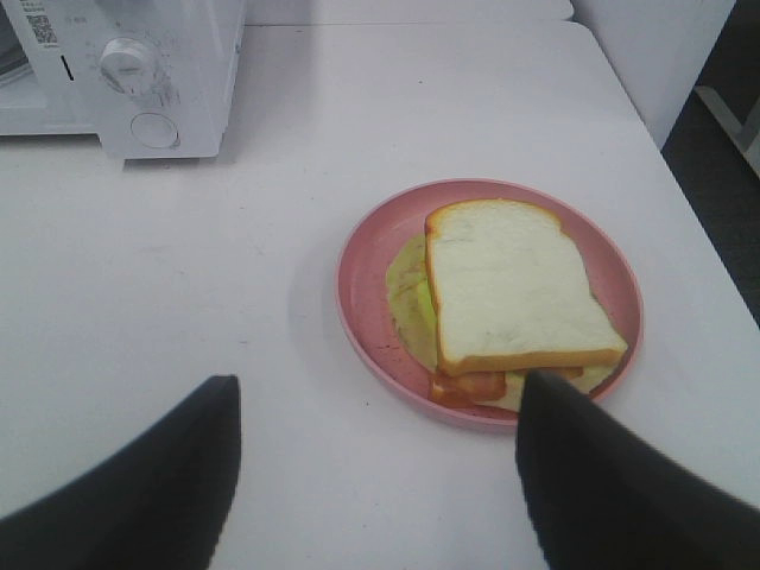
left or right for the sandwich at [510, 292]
right
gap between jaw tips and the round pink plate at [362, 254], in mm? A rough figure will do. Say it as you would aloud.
three hundred twenty-three millimetres
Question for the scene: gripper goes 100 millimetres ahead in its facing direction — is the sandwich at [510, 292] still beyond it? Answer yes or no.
yes
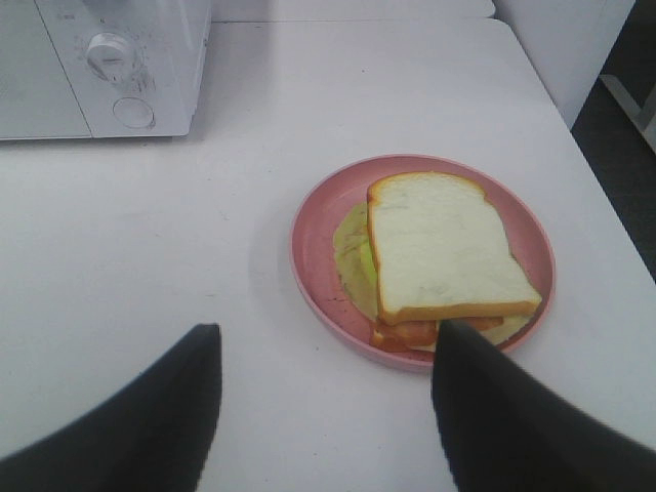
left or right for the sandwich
right
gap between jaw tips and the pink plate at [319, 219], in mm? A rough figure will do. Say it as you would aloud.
three hundred twenty-six millimetres
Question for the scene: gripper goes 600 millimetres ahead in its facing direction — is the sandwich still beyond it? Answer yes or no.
no
